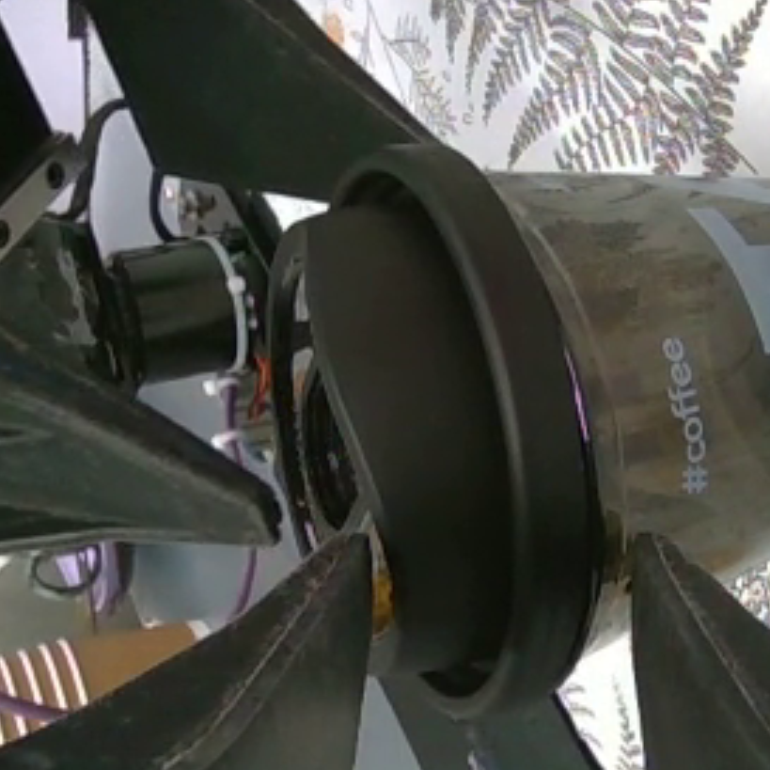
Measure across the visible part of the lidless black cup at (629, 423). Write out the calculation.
Actual size ~ 6.6 cm
Edge pixels: (485, 174), (714, 570)
Apparent size = sqrt((714 - 485)**2 + (570 - 174)**2) = 457 px
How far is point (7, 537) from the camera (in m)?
0.179
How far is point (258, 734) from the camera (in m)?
0.083
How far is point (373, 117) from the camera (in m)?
0.213
